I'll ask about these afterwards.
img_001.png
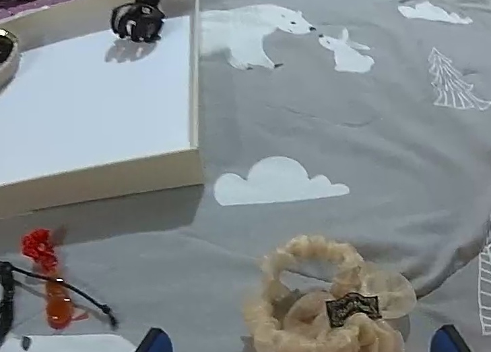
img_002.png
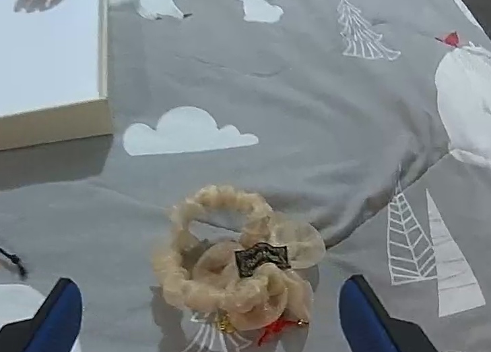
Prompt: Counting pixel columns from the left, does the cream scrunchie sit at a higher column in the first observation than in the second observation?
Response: yes

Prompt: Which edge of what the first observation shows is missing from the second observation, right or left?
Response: left

